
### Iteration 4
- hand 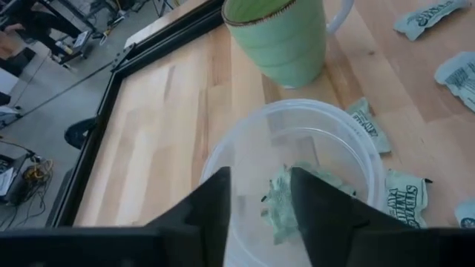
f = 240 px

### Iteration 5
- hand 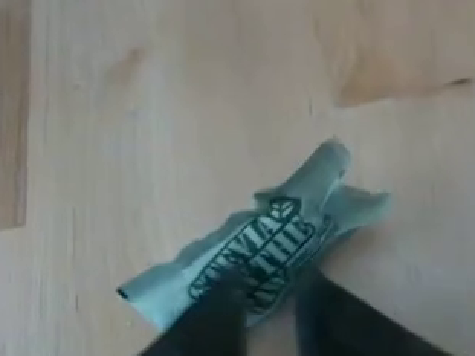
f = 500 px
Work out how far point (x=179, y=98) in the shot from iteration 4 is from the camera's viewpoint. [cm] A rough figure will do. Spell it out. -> thirty-eight centimetres
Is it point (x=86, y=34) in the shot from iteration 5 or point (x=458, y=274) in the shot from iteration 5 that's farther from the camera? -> point (x=86, y=34) in the shot from iteration 5
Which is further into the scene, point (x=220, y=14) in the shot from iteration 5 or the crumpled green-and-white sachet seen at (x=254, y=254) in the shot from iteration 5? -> point (x=220, y=14) in the shot from iteration 5
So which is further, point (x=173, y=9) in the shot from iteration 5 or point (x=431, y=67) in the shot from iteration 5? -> point (x=173, y=9) in the shot from iteration 5
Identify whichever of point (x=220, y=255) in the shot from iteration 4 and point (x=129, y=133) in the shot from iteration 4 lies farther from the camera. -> point (x=129, y=133) in the shot from iteration 4
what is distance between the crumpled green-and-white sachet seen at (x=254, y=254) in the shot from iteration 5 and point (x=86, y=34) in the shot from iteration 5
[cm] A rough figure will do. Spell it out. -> ten centimetres
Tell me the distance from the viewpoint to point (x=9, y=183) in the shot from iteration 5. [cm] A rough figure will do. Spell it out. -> fourteen centimetres
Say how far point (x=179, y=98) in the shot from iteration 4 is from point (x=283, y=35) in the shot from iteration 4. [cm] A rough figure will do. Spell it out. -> twenty-two centimetres
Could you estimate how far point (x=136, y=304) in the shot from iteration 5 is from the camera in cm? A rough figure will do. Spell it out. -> ten centimetres
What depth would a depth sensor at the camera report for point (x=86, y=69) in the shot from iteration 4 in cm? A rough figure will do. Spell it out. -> three hundred two centimetres
